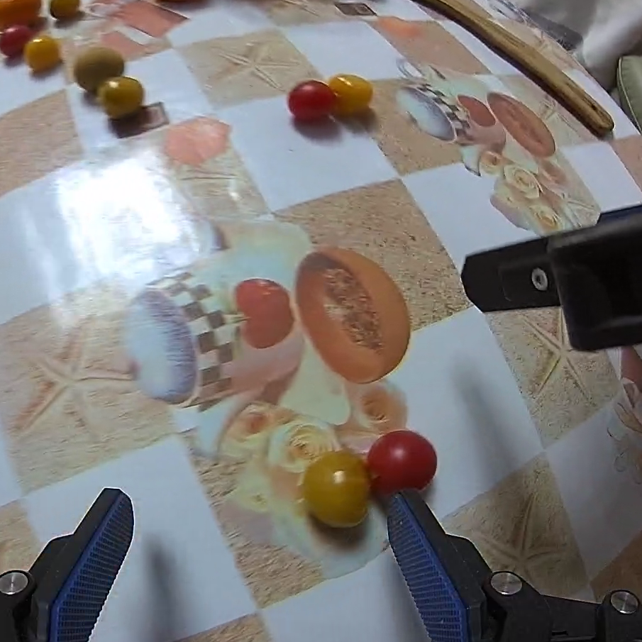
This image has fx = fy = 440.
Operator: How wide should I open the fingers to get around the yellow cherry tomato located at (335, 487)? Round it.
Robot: roughly 0.02 metres
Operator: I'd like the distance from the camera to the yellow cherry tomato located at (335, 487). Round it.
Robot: roughly 0.13 metres
